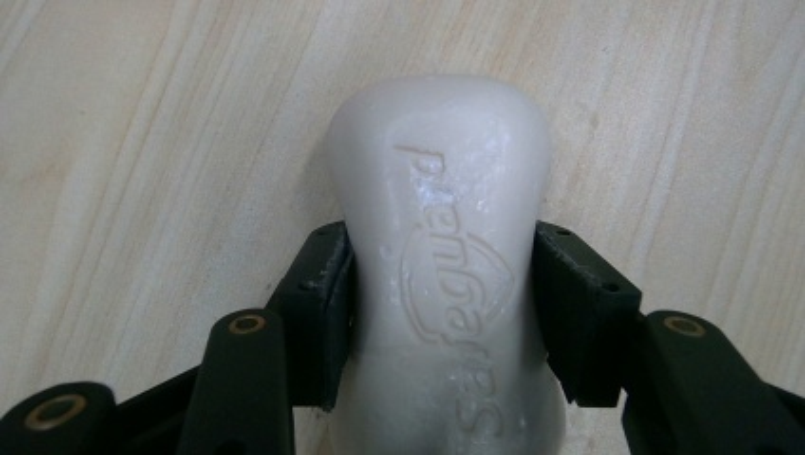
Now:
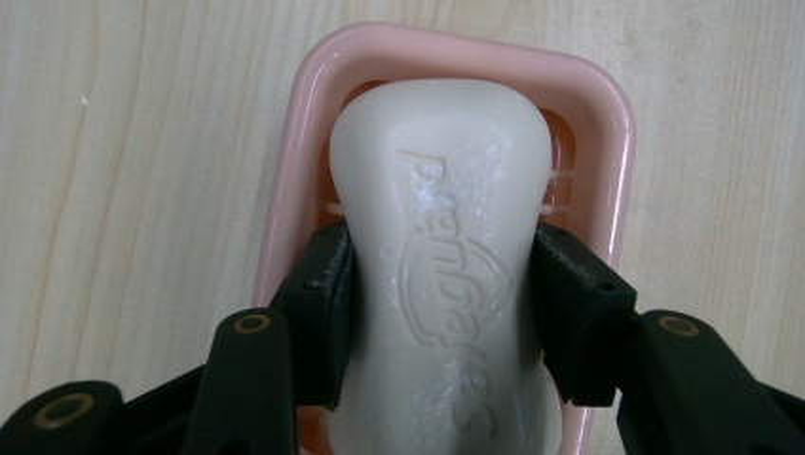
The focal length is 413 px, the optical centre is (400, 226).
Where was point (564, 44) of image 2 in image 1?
out of view
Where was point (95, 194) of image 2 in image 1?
out of view
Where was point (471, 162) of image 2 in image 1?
moved
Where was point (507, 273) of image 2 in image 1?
moved
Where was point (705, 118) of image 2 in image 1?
out of view
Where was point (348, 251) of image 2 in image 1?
on the gripper
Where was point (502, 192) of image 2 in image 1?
moved
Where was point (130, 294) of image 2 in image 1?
out of view
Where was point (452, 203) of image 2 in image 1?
moved
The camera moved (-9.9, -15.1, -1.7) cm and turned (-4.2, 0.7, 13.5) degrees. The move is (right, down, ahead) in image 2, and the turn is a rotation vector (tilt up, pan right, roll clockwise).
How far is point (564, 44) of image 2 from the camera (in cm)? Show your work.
Same point in image 1: out of view, so can't triangulate
Depth by eye ≈ 13.2 cm
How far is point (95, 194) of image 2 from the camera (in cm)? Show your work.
Same point in image 1: out of view, so can't triangulate
Depth by eye ≈ 13.0 cm
